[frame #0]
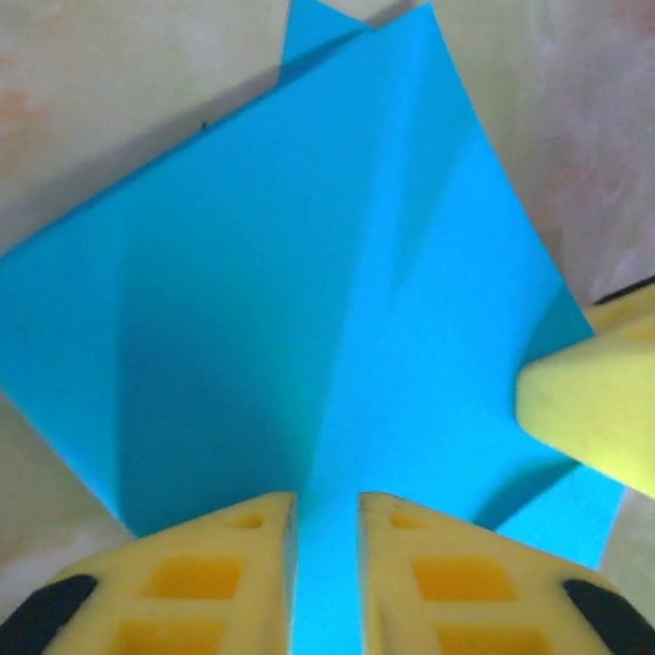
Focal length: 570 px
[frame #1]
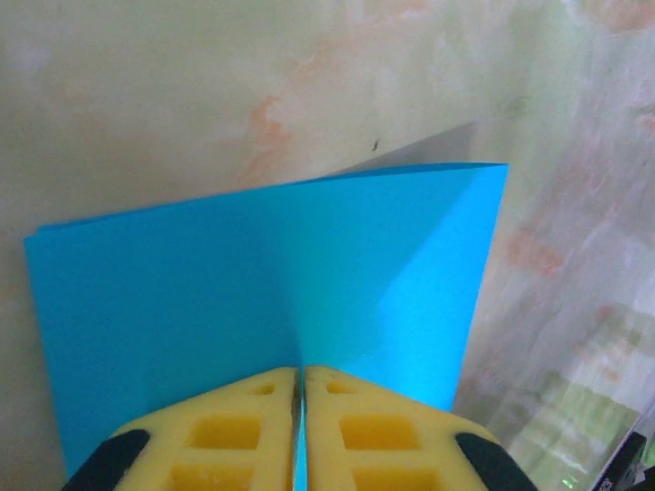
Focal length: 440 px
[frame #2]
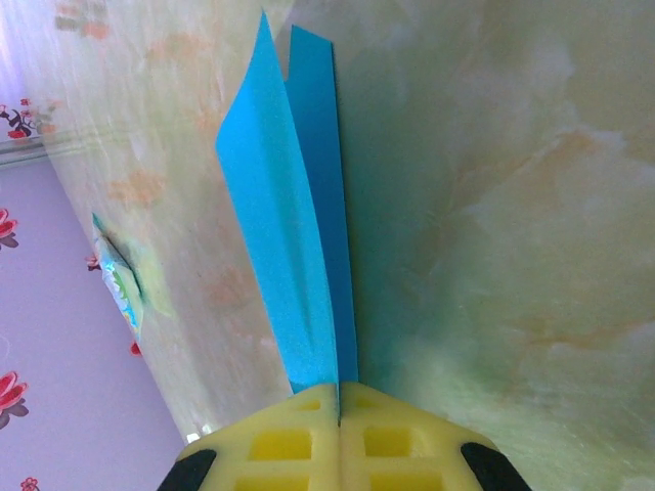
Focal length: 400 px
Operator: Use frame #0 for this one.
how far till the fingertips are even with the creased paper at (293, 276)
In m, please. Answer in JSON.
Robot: {"answer_m": 0.015}
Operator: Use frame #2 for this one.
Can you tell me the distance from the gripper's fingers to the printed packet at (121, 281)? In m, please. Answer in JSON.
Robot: {"answer_m": 0.358}
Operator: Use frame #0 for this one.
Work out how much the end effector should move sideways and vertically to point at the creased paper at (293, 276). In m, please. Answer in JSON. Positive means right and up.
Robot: {"right_m": -0.006, "up_m": 0.031}
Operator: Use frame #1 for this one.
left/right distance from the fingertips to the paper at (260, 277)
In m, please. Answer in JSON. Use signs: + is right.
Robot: {"right_m": -0.007}
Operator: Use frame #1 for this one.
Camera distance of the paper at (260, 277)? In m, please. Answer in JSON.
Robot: {"answer_m": 0.078}
